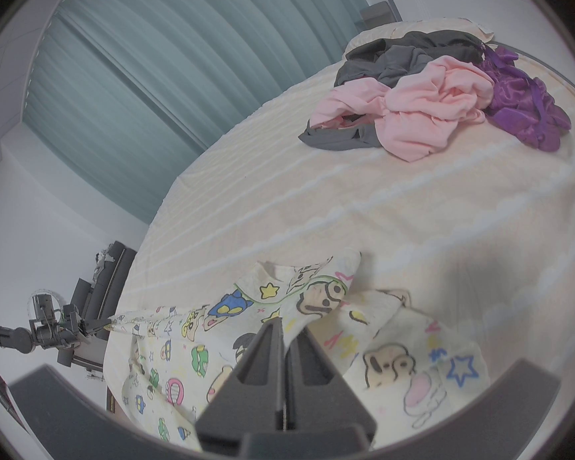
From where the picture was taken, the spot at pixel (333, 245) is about 18.1 cm away.
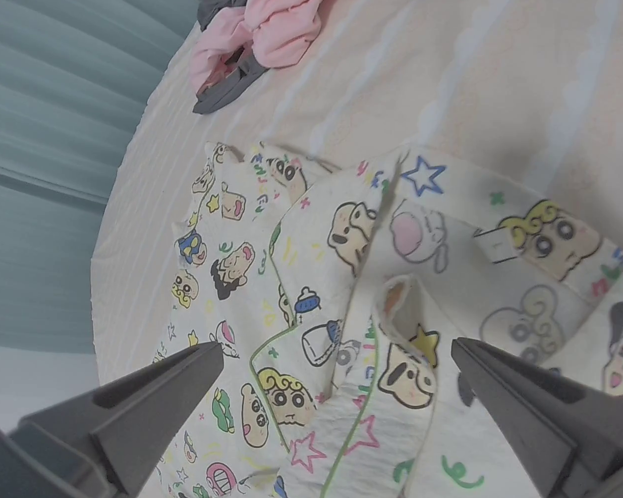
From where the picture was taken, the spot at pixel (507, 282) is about 10.4 cm away.
